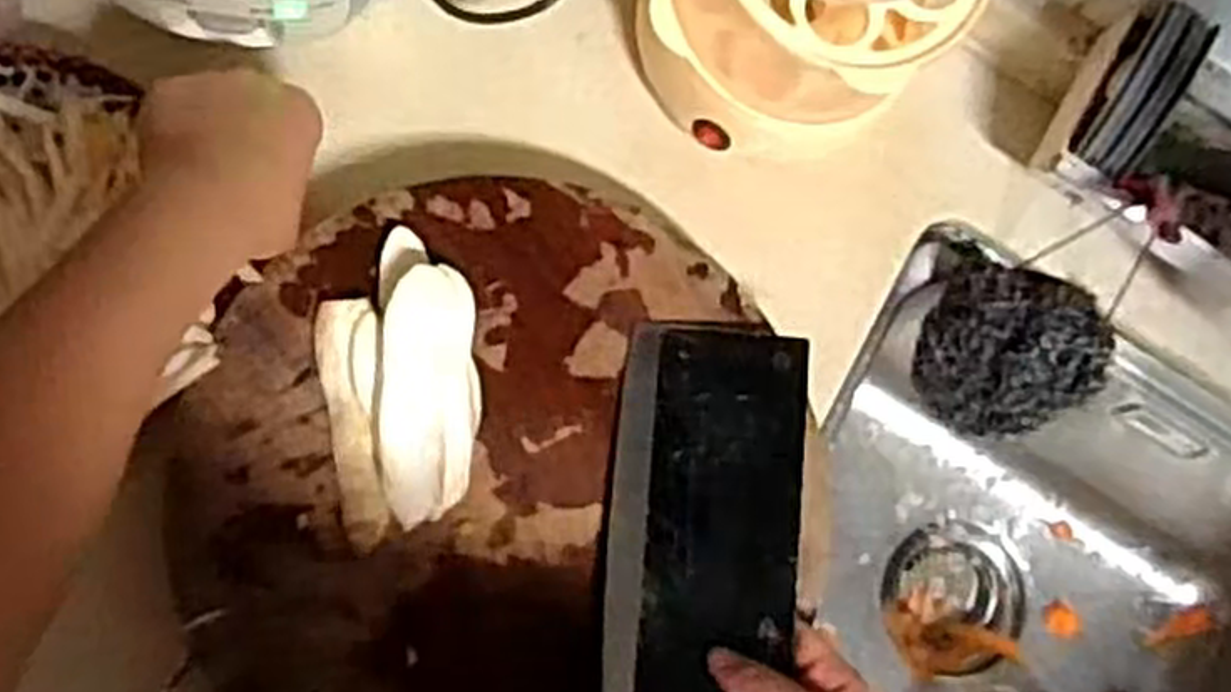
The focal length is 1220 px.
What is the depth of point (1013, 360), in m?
0.676
